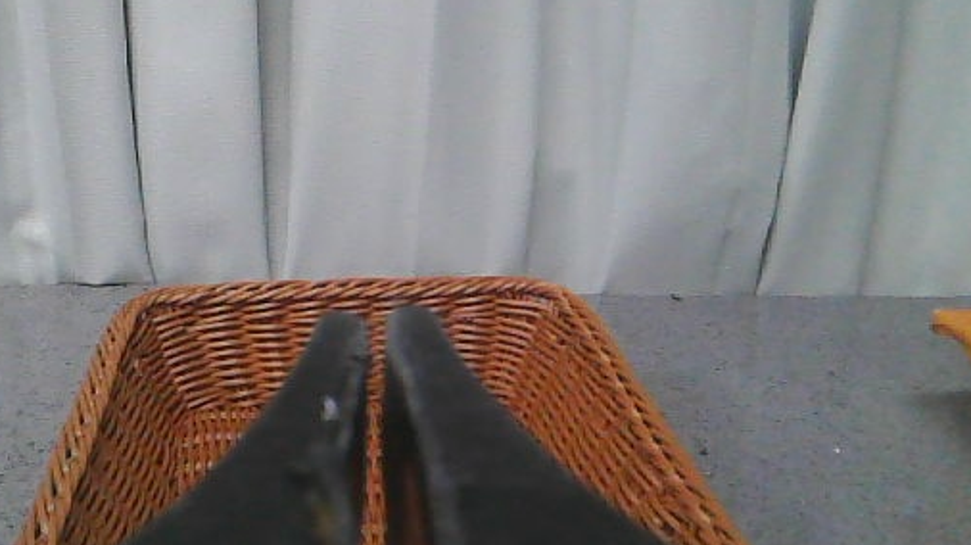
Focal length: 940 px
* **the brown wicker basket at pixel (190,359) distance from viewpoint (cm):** 49
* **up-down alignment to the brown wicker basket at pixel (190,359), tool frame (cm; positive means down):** 20
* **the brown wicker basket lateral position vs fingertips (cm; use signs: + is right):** -9
